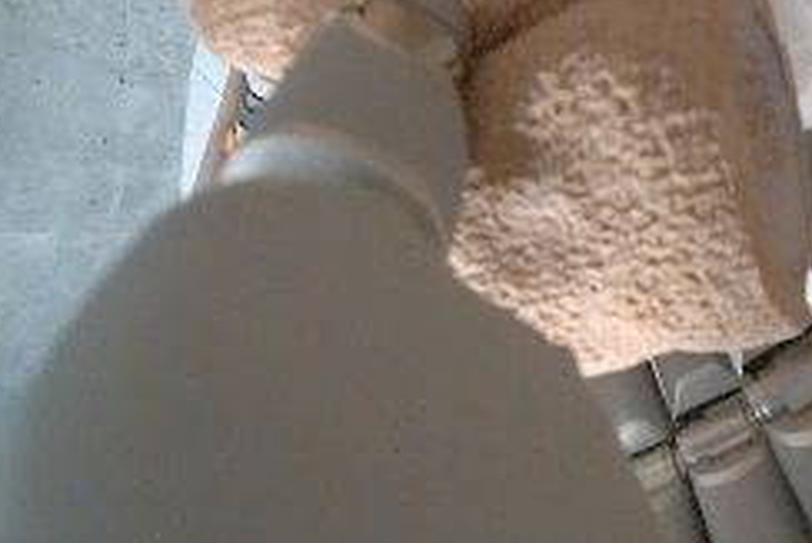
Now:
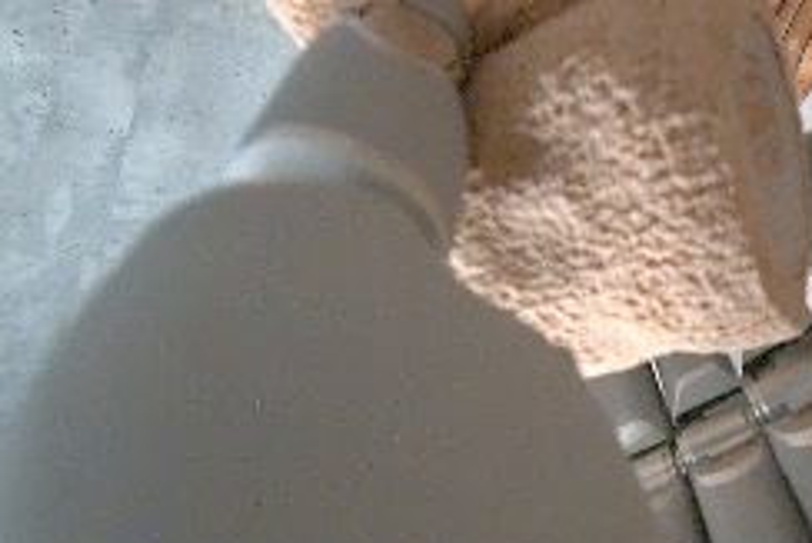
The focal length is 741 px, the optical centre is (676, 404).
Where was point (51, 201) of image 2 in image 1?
out of view
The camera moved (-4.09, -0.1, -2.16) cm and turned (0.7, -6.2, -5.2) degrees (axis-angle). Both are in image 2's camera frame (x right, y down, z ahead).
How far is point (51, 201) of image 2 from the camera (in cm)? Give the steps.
In image 1: out of view, so can't triangulate
Estimated depth ≈ 90.1 cm
